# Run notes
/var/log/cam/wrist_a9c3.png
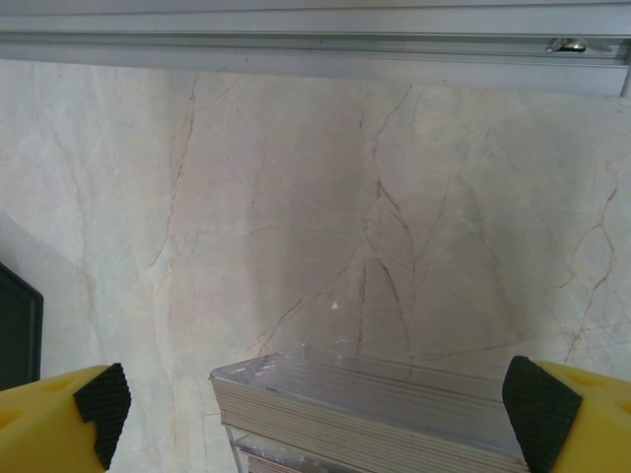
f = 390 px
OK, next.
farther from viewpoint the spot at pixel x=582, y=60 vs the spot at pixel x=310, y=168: spot at pixel x=310, y=168
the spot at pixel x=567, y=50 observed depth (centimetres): 12.5
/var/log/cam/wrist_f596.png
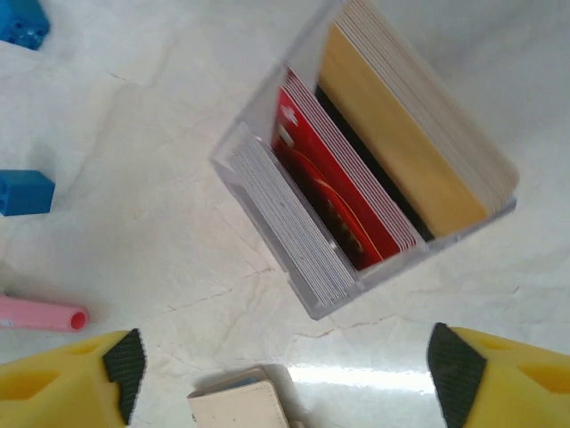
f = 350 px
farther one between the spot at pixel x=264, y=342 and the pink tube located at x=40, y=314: pink tube located at x=40, y=314
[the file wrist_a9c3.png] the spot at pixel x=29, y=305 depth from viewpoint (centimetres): 29.2
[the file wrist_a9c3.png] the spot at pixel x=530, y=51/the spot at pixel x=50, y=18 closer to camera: spot at pixel x=530, y=51
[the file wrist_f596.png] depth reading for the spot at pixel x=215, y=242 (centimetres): 25.0
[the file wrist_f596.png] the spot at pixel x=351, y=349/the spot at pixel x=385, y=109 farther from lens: spot at pixel x=351, y=349
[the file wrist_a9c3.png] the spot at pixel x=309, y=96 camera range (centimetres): 16.2
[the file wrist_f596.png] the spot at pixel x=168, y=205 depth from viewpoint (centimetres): 26.7
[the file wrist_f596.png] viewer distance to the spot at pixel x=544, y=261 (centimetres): 16.3
